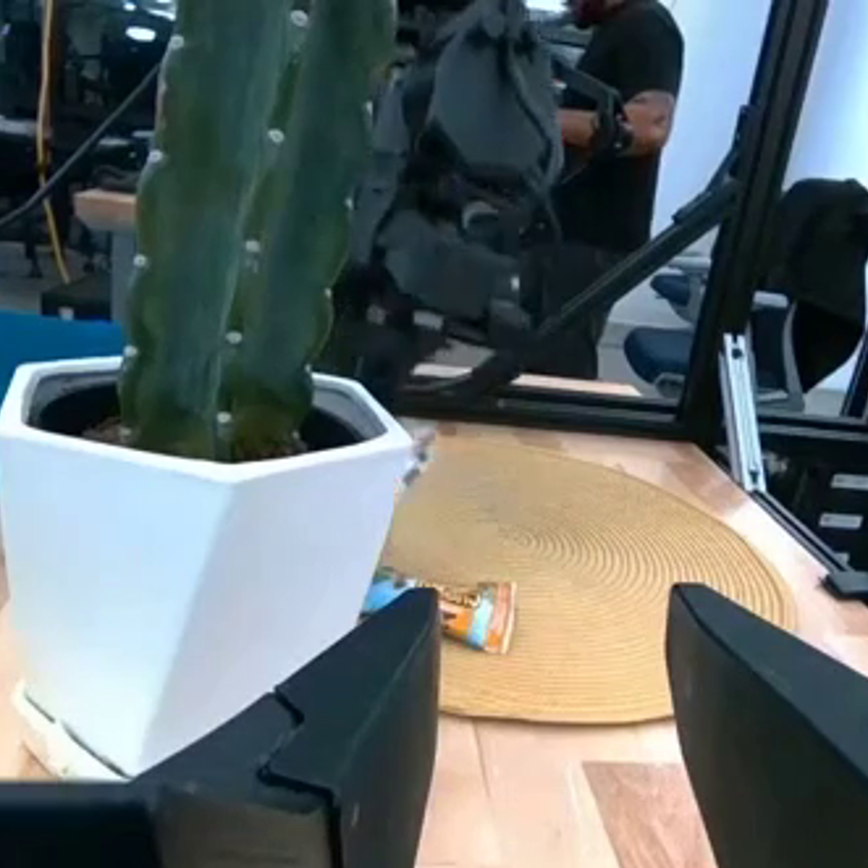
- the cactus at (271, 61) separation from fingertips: 8.1 inches
